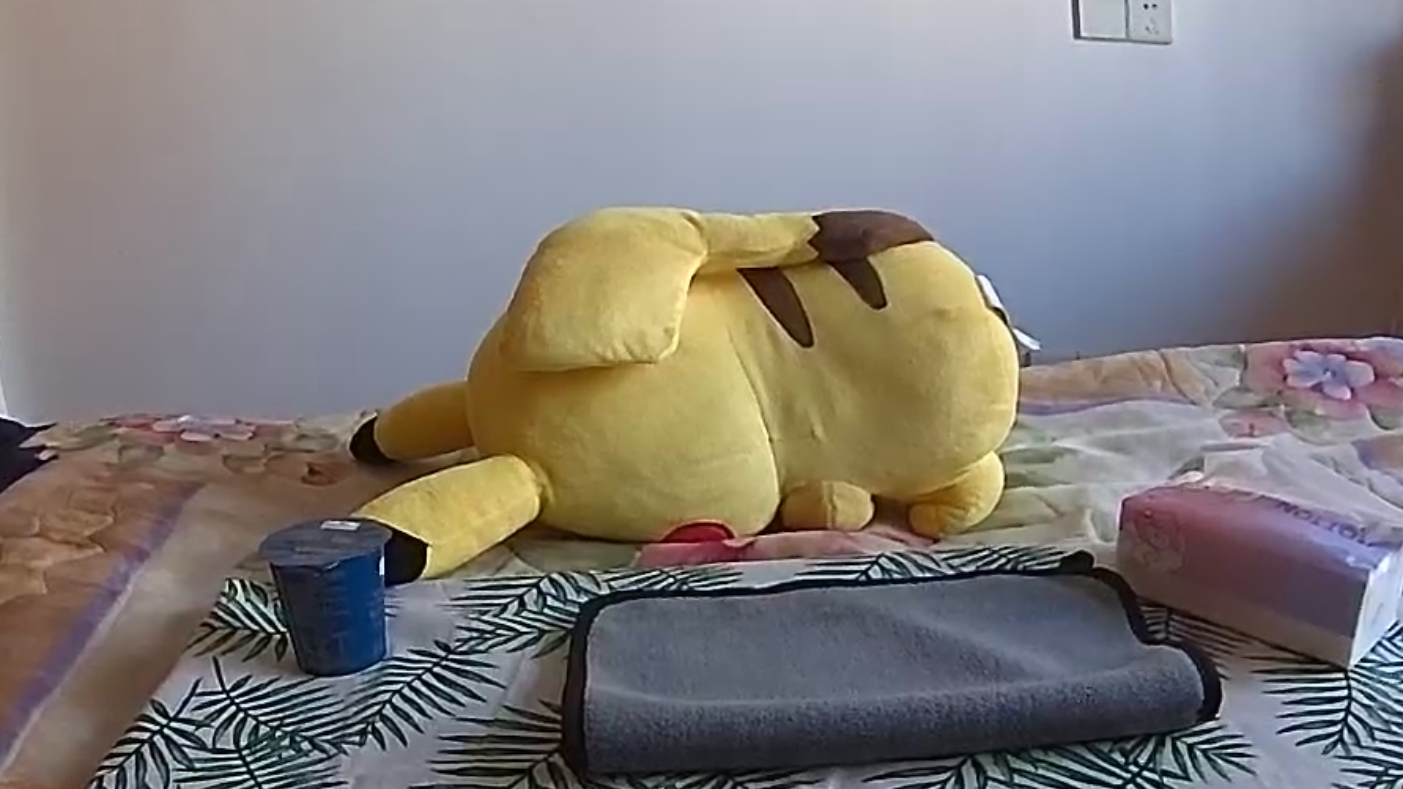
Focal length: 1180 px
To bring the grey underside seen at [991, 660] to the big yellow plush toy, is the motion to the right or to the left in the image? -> Left
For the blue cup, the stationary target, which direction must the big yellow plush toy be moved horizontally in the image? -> Left
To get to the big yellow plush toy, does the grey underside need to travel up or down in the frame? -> Up
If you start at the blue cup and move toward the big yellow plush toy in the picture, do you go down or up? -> Up
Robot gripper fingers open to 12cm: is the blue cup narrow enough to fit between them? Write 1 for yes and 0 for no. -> 1
